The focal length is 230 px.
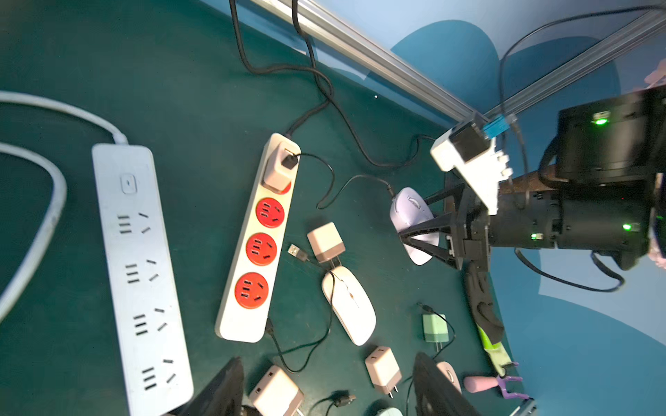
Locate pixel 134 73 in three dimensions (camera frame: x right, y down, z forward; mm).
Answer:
(-217, -160, 260)

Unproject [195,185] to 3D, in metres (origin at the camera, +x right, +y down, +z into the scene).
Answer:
(-0.153, -0.044, 0.269)

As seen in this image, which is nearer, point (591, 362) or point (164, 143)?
point (164, 143)

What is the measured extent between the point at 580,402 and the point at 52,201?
0.96 meters

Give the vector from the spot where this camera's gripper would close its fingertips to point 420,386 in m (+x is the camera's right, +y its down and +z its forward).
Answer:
(0.033, 0.004, -0.011)

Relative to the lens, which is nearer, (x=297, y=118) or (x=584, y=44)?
(x=297, y=118)

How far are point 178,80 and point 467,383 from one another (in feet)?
2.19

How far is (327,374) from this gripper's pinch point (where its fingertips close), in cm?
24.8

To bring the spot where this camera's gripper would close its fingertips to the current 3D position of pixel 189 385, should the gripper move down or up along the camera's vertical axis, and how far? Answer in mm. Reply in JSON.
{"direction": "down", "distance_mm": 80}

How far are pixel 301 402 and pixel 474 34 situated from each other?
633 mm

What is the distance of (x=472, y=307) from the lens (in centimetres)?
51.8

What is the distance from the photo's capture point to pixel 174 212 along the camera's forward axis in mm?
251

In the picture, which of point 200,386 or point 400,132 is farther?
point 400,132

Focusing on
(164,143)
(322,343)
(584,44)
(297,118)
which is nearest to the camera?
(164,143)

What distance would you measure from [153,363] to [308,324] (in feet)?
0.54

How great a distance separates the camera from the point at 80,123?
22.5cm

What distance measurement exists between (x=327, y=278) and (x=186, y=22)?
373mm

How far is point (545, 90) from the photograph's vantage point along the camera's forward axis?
565 mm

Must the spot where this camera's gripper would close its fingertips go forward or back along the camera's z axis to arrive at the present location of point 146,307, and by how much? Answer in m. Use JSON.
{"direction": "forward", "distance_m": 0.104}

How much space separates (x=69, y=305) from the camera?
0.635 feet

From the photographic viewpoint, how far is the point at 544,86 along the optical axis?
0.56m

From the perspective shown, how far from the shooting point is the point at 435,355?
1.418 ft

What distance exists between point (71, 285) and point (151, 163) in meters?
0.12

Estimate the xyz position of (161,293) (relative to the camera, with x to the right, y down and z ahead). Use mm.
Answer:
(-149, 56, 208)

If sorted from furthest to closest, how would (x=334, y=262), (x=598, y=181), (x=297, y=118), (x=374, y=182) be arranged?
(x=374, y=182) > (x=297, y=118) > (x=334, y=262) > (x=598, y=181)

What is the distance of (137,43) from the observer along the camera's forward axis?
270mm

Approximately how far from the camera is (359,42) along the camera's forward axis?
38.3 centimetres
